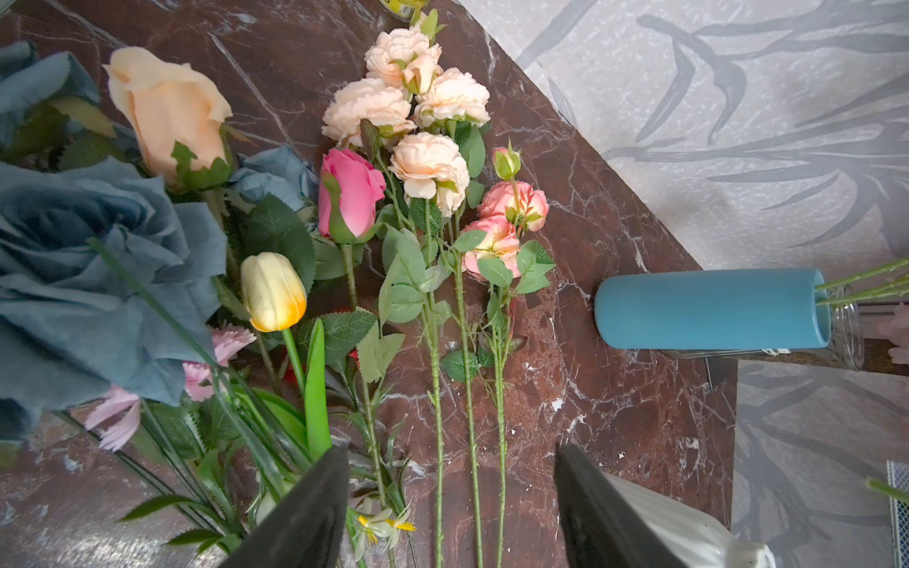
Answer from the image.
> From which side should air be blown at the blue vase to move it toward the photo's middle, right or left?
Right.
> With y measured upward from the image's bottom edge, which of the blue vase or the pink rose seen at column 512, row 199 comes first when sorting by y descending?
The pink rose.
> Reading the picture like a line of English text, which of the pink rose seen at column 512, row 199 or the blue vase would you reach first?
The pink rose.
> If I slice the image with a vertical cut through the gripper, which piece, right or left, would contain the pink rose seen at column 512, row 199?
Right.
